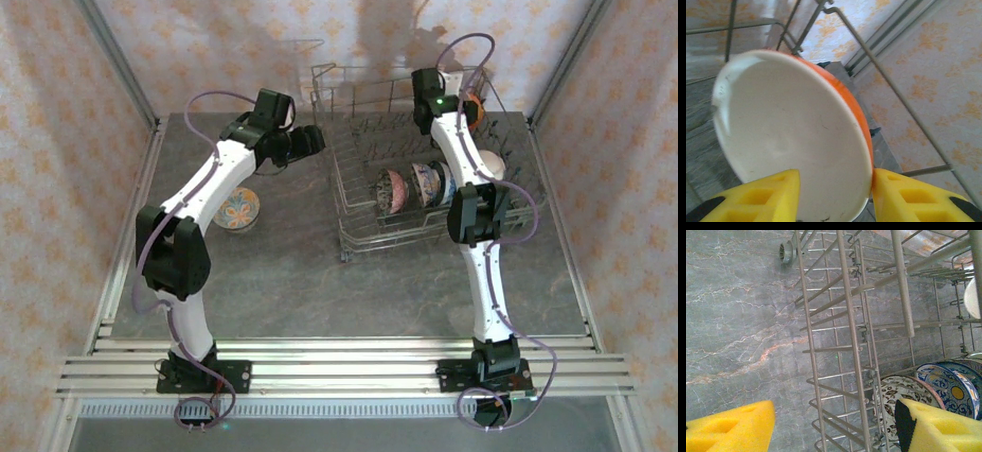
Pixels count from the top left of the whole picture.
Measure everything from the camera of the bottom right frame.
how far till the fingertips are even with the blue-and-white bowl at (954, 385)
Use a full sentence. Projected onto the approach axis, the distance from the fingertips to the blue-and-white bowl at (954, 385) comes to 19.2 centimetres.
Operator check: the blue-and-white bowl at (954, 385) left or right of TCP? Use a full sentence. To reach the blue-and-white bowl at (954, 385), the hand has to go right.
